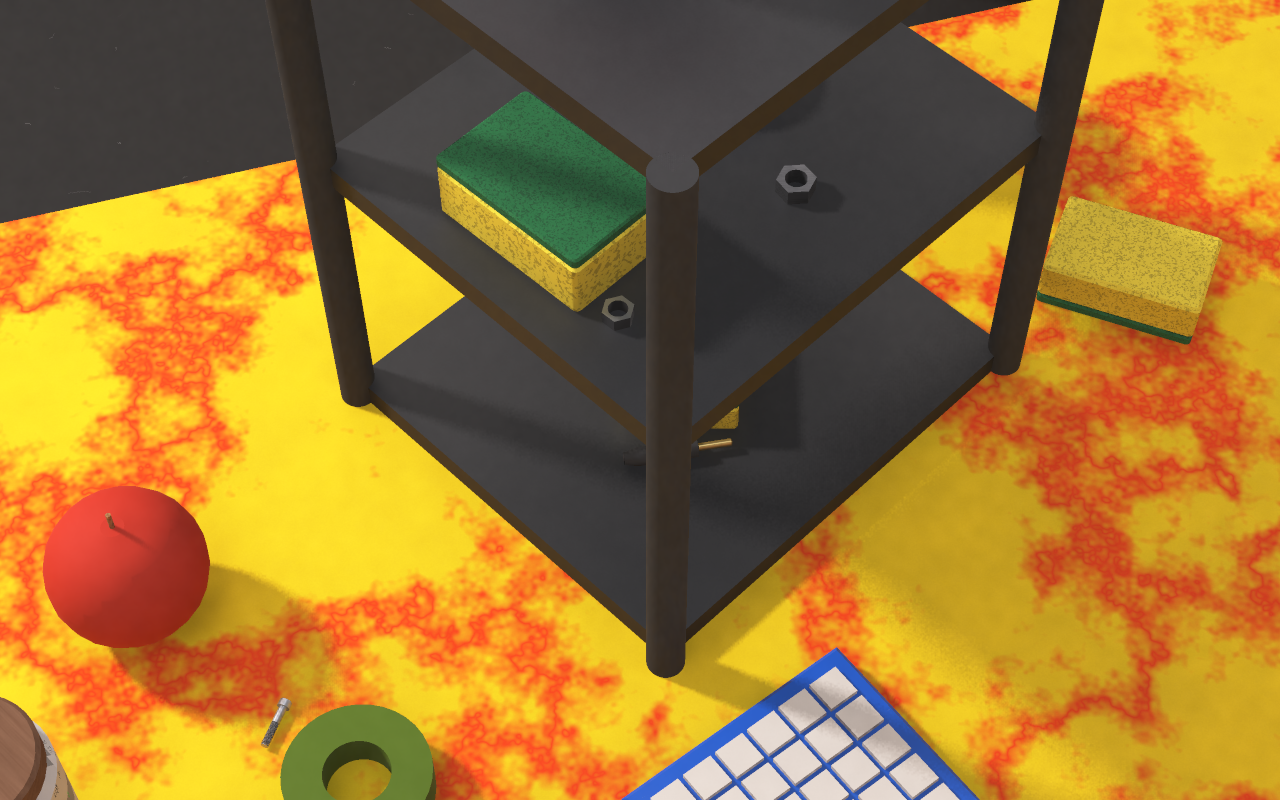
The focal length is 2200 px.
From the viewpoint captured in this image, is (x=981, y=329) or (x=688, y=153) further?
(x=981, y=329)

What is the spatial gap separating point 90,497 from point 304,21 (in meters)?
0.265

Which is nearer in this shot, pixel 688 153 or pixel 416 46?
pixel 688 153

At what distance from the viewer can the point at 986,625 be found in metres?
1.077

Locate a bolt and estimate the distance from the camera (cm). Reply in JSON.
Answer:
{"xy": [276, 721], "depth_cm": 104.2}

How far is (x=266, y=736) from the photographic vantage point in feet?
3.405

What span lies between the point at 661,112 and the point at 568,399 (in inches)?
14.32

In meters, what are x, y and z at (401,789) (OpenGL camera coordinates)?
(-0.109, -0.178, -1.006)

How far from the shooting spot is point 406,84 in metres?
2.188

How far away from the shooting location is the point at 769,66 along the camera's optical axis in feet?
2.650

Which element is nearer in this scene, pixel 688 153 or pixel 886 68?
pixel 688 153

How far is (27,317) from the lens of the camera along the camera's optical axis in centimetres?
118.9

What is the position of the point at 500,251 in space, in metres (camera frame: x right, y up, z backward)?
(-0.062, 0.065, -0.972)

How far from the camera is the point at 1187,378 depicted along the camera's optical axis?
3.818 feet

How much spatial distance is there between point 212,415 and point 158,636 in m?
0.150

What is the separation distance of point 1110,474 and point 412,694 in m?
0.372

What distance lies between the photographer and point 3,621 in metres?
1.080

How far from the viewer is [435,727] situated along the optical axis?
1046 millimetres
